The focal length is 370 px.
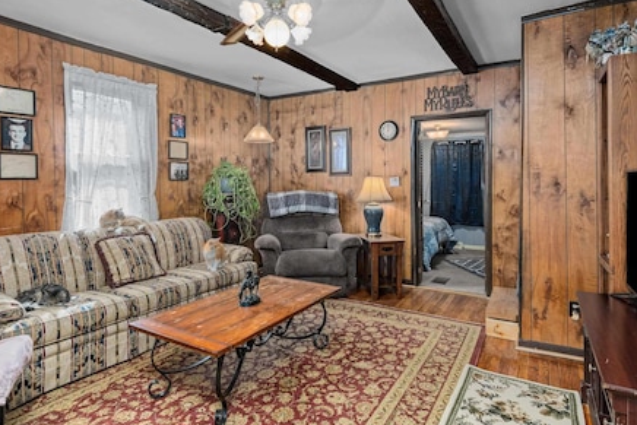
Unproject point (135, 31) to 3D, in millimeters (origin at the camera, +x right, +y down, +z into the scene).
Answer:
(-1549, -1533, 3002)

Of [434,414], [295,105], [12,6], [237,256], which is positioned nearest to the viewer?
[434,414]

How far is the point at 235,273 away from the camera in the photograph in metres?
3.66

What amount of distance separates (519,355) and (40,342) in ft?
10.5

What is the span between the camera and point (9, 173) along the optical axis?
9.41ft

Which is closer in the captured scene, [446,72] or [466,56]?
[466,56]

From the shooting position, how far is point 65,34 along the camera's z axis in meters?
3.06

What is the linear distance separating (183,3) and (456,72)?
10.1 ft

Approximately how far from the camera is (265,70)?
13.6 feet

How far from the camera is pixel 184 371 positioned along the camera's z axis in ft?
8.45

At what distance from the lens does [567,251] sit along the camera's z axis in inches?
109

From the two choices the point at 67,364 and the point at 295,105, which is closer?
the point at 67,364

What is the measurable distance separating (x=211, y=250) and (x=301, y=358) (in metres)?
1.23

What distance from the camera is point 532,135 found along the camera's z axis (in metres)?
2.80

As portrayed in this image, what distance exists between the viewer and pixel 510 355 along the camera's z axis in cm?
283

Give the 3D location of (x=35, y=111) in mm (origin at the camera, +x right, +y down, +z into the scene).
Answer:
(-2339, -840, 2981)

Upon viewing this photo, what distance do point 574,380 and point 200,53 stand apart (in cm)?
401

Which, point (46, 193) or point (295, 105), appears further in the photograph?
point (295, 105)

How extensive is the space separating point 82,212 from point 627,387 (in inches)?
151

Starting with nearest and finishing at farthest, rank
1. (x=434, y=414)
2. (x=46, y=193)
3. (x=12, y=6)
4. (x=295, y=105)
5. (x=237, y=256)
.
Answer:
(x=434, y=414) → (x=12, y=6) → (x=46, y=193) → (x=237, y=256) → (x=295, y=105)

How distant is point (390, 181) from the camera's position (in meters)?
4.67

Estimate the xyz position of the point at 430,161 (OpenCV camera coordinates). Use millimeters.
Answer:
(2314, -1086, 7674)

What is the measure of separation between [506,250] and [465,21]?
2428 mm
